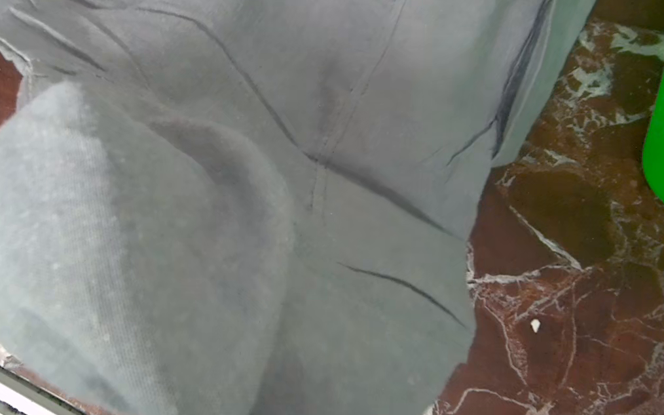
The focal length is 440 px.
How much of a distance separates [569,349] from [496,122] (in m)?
0.15

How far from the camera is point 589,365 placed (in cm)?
35.8

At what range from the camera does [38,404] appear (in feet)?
0.94

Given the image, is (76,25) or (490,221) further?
(490,221)

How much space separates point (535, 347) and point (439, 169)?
12.6cm

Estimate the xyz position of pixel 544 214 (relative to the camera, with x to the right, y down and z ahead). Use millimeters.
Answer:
(134, 1, 352)

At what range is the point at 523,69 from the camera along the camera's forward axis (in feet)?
1.10

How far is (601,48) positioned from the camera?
35.7cm

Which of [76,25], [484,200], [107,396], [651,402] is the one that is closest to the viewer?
[107,396]

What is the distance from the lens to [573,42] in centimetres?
35.2

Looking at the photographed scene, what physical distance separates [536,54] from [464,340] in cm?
18.1

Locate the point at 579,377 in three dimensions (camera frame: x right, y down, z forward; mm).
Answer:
(149, 98, 357)

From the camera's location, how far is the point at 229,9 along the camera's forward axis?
27.9 centimetres

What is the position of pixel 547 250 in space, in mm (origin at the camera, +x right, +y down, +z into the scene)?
(134, 23, 353)

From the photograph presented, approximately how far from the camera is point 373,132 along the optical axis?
31.0 centimetres

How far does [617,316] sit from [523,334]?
0.06 m

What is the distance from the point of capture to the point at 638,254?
0.36 metres

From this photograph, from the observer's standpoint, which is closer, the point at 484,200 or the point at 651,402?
the point at 484,200

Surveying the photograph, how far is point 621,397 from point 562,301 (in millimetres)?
64

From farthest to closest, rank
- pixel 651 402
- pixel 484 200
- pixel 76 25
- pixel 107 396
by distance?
pixel 651 402 > pixel 484 200 > pixel 76 25 > pixel 107 396

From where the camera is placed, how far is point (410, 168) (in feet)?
1.04

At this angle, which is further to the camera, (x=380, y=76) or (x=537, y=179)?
(x=537, y=179)

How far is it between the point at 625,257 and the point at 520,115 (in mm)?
110
